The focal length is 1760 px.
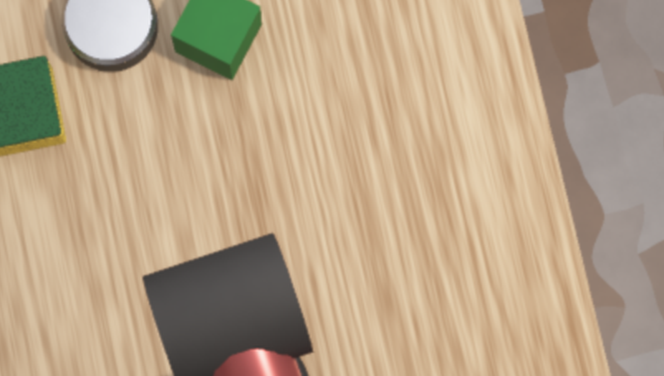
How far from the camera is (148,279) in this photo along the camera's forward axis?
1.024 meters

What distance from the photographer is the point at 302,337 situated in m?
1.016

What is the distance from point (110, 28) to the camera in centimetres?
156.7

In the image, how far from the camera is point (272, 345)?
1014 mm

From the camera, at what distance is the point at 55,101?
5.083 ft

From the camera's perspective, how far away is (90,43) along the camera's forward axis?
156.4 centimetres

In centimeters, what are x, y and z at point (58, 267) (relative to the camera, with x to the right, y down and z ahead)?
(-24.4, 7.1, 156.2)

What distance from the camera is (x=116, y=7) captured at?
1571 millimetres

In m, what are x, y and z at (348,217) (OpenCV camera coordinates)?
(0.015, 0.027, 1.576)

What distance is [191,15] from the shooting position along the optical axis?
1.546 metres

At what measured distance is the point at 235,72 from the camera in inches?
62.65
